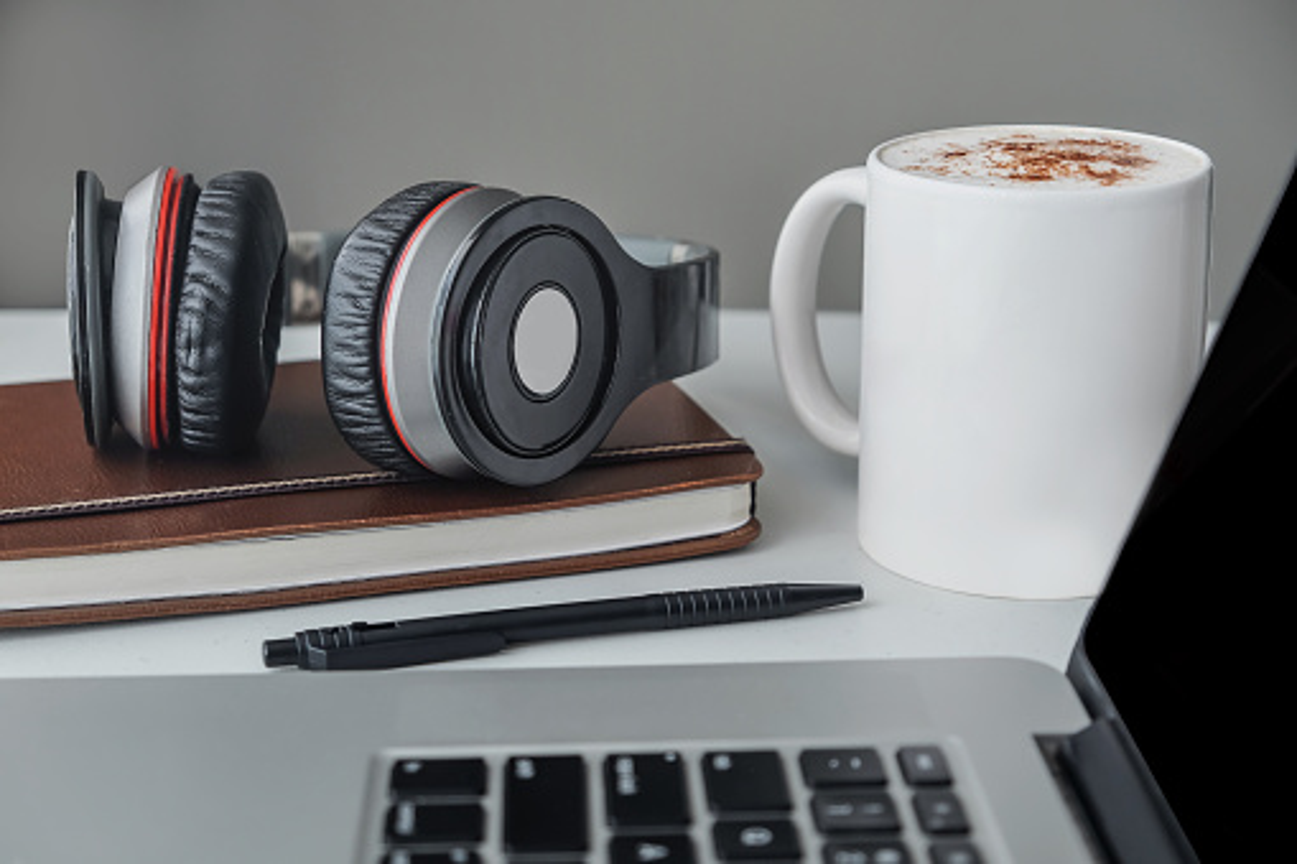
1. What's the camera depth reading for the ballpoint pen?
0.583 m.
2. For this image, determine the depth of the white coffee mug.
Somewhere near 0.579 m.
3. Estimate, in the real 3D scene, the distance from the ballpoint pen seen at x=544, y=625 to the headphone ear cup seen at x=365, y=324.
Roughly 0.081 m in a straight line.
